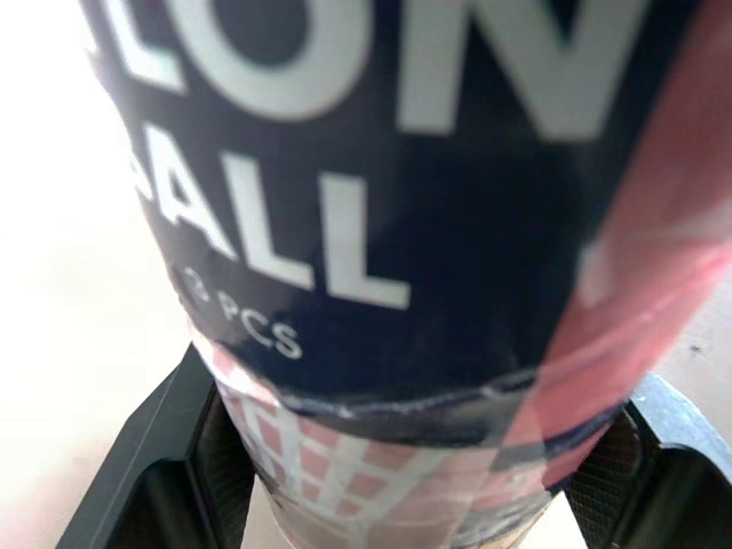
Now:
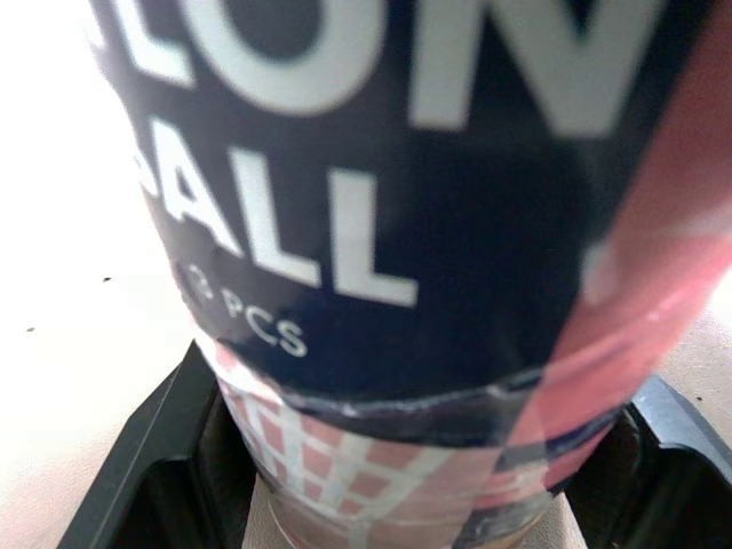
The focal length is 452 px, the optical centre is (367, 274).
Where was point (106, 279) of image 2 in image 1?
hidden
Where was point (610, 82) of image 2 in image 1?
moved
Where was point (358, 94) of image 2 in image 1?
moved
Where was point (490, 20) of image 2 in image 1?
on the gripper
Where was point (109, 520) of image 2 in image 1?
on the gripper
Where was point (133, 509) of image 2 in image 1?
on the gripper
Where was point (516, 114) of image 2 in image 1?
on the gripper
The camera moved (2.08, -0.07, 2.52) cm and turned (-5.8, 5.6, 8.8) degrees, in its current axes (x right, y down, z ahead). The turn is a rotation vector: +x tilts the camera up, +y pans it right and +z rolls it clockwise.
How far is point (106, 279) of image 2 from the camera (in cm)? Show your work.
Match in image 1: hidden, so can't triangulate
Estimated depth: about 11.6 cm
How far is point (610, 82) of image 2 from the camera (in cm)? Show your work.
Match in image 1: it moved, so can't triangulate
Estimated depth: about 3.1 cm
